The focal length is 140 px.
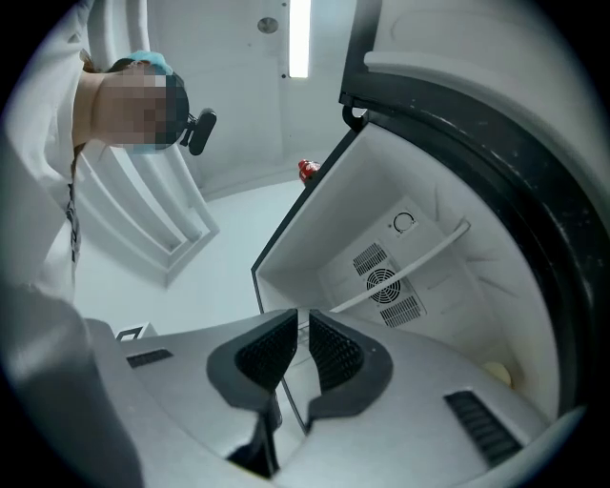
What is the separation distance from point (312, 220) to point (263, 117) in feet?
6.868

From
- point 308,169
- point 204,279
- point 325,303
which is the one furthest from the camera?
point 204,279

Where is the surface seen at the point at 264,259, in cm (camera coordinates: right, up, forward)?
(-9.5, -3.9, 31.7)

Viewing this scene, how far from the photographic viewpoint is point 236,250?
1060 millimetres

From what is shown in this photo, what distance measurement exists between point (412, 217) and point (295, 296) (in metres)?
0.336

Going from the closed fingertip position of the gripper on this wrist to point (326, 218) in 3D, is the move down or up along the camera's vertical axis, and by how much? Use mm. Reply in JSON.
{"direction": "up", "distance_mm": 97}

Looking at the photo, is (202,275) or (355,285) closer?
(355,285)

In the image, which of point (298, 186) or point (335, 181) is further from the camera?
point (298, 186)

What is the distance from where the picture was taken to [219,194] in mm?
1679

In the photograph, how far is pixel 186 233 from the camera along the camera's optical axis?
102.4cm

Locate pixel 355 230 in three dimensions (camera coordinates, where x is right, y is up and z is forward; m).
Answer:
(0.123, 0.030, 0.344)

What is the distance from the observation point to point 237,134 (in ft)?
5.073

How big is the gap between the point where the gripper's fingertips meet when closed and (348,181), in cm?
19.3

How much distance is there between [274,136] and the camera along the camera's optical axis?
174.9 cm

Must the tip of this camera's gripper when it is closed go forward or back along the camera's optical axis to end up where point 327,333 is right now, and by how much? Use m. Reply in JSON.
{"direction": "back", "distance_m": 0.025}

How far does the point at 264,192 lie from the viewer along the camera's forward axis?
59.10 inches

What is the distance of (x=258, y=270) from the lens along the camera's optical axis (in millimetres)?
337

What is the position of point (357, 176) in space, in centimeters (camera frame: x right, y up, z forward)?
(8.0, 10.2, 20.6)

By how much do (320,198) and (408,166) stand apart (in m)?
0.131

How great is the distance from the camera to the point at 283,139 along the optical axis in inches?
72.63

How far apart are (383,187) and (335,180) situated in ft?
0.373

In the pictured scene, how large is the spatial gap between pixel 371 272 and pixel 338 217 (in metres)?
0.164

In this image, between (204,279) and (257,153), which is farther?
(257,153)

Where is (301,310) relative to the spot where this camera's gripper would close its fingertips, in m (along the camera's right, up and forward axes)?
(-0.005, -0.119, 0.238)

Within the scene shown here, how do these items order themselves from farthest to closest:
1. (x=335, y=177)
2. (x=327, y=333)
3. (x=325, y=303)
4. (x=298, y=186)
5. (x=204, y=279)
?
(x=298, y=186), (x=204, y=279), (x=325, y=303), (x=335, y=177), (x=327, y=333)

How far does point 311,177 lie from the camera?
28.8cm

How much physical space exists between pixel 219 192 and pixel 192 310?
1.527 metres
